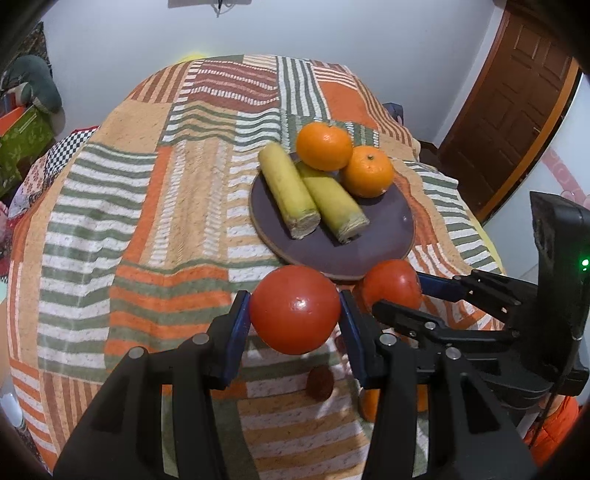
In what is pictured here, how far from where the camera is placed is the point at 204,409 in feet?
0.14

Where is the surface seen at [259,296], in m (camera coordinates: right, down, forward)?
(-0.018, 0.028, 0.106)

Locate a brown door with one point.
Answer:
[516, 110]

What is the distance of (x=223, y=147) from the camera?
0.28m

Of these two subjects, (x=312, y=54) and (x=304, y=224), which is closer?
(x=304, y=224)

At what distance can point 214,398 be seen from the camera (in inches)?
4.93

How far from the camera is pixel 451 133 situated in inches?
63.32

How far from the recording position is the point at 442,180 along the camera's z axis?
13.75 inches

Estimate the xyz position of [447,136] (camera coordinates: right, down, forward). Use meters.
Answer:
(1.471, -0.989, 1.672)

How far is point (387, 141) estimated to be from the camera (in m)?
0.44

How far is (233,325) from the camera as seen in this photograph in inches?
3.31

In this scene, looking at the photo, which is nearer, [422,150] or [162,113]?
[162,113]

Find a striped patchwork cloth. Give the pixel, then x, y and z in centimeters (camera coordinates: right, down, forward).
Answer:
(147, 206), at (-17.5, -3.8, 22.4)

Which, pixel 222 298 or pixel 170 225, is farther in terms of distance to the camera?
pixel 170 225

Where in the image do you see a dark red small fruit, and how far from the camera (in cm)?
(319, 382), 13.5 cm

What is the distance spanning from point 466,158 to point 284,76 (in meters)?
1.95

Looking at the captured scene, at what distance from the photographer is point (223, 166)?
10.42 inches

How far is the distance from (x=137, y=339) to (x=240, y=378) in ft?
0.27

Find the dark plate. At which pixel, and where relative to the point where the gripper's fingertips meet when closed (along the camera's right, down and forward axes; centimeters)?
(383, 236), offset (10.0, -3.7, 11.4)

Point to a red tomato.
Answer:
[295,309]

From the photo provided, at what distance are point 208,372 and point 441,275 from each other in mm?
260

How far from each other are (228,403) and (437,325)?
5.84 inches
